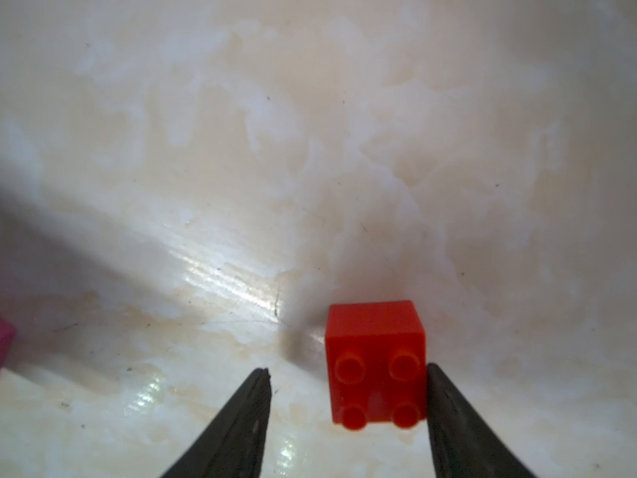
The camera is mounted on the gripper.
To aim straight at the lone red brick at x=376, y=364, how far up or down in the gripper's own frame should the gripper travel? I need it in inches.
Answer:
0.6 up
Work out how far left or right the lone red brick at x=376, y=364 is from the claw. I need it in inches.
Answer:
0.4 right
